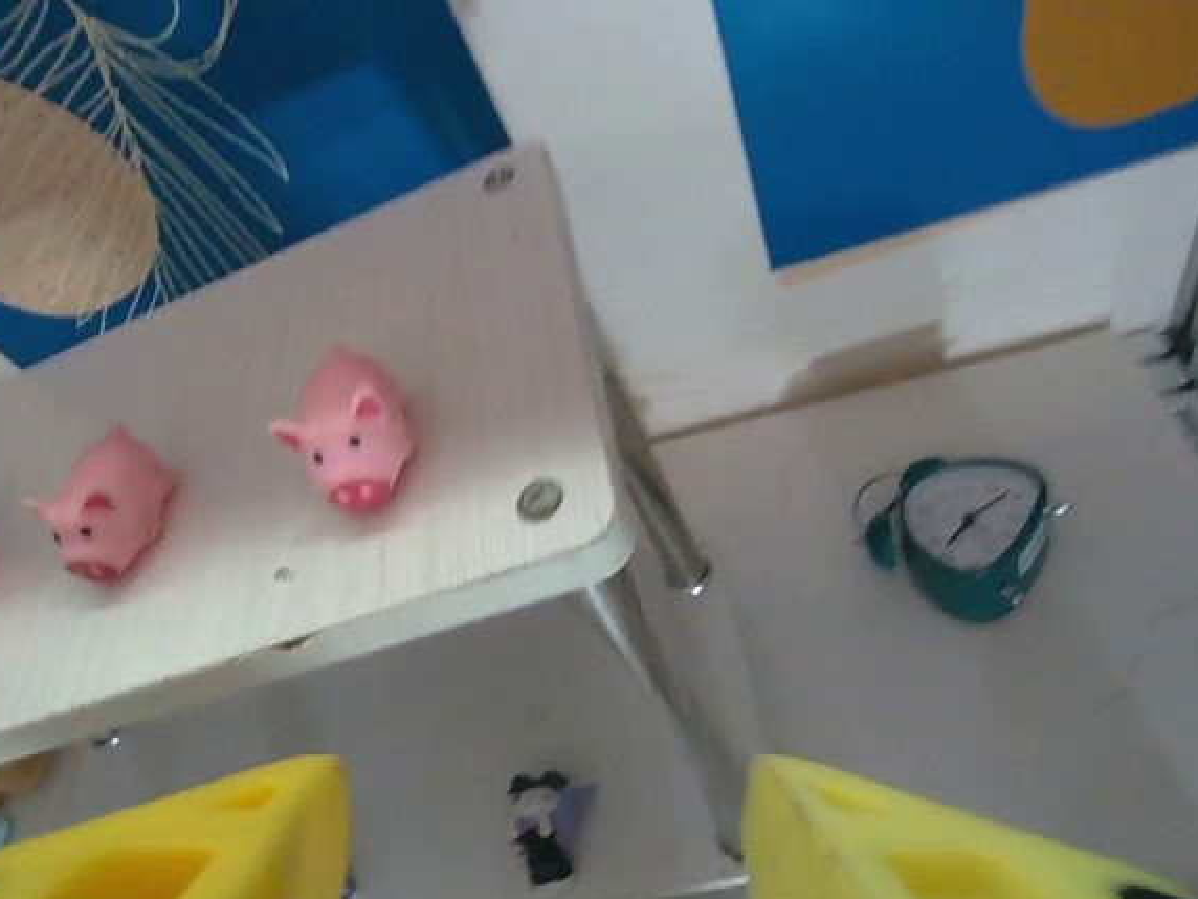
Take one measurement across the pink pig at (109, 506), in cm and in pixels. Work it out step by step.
True size ≈ 3.9 cm
Edges: (61, 548), (161, 462)
Size in pixels = √((161 - 61)² + (548 - 462)²) = 132 px
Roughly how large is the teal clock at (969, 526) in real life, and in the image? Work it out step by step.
True size ≈ 9.5 cm
Edges: (897, 477), (1037, 572)
Size in pixels = √((1037 - 897)² + (572 - 477)²) = 169 px
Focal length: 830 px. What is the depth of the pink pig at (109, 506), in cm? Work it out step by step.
Distance from the camera = focal length · true size / size in pixels = 830 · 3.9 / 132 = 24.5 cm
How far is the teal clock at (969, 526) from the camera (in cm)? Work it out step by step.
Distance from the camera = focal length · true size / size in pixels = 830 · 9.5 / 169 = 46.7 cm
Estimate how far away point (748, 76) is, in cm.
44.2
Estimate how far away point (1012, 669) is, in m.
0.469
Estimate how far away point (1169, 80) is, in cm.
44.1
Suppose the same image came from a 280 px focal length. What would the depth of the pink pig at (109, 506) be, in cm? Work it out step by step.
Distance from the camera = focal length · true size / size in pixels = 280 · 3.9 / 132 = 8.3 cm
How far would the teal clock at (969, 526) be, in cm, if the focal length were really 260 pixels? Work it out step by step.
Distance from the camera = focal length · true size / size in pixels = 260 · 9.5 / 169 = 14.6 cm
